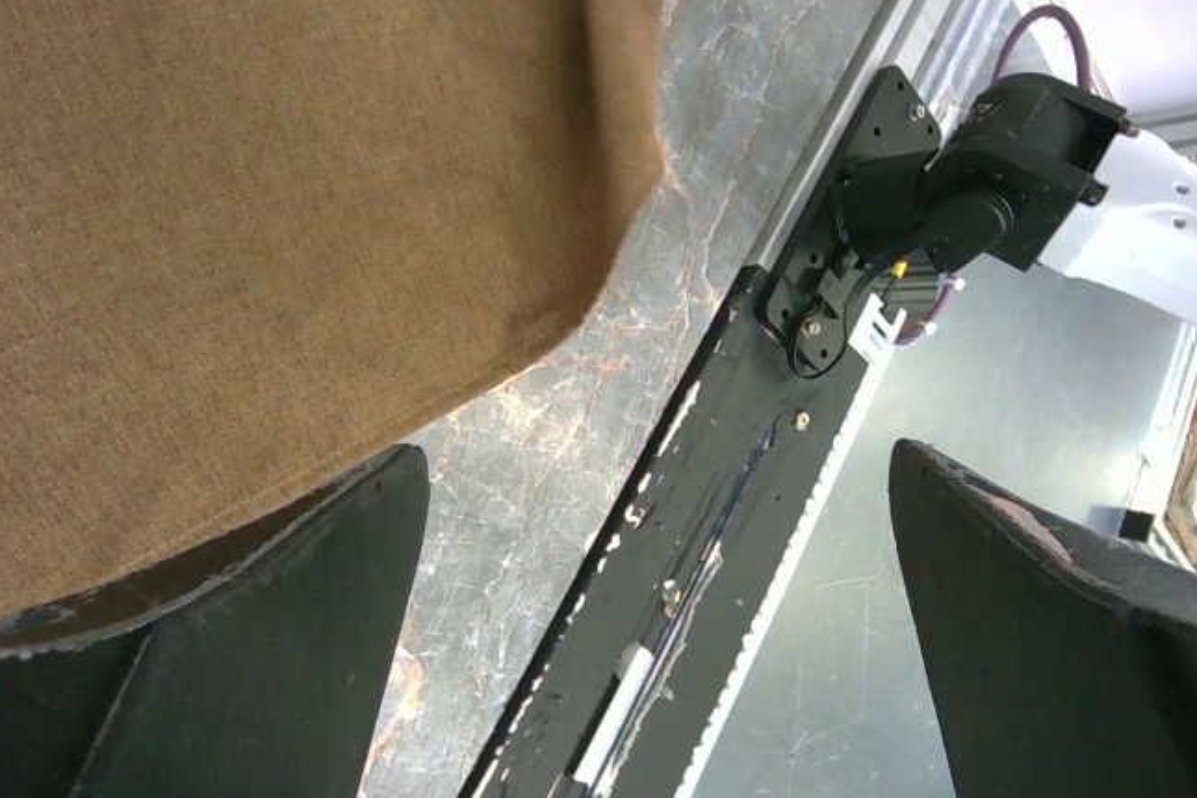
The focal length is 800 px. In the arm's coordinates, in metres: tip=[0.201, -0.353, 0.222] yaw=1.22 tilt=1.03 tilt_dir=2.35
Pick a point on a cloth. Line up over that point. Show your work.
Cloth: at (266, 162)
Where the gripper would land: (350, 405)
Gap right in the picture ~ -0.033 m
Gap up in the picture ~ 0.092 m
Picture right, in the arm's axes = (cos(yaw), sin(yaw)) = (cos(1.22), sin(1.22)) = (0.344, 0.939)
Picture up, in the arm's axes = (-sin(yaw), cos(yaw)) = (-0.939, 0.344)
Move = gap right * picture right + gap up * picture up = -0.033 * (0.344, 0.939) + 0.092 * (-0.939, 0.344) = (-0.098, 0.001) m
Goal = tip + move = (0.201, -0.353) + (-0.098, 0.001) = (0.103, -0.352) m
Distance to move = sqrt((-0.098)**2 + 0.001**2) = 0.098 m
Already lined up (within 0.02 m)? 0.098 >= 0.02, so no
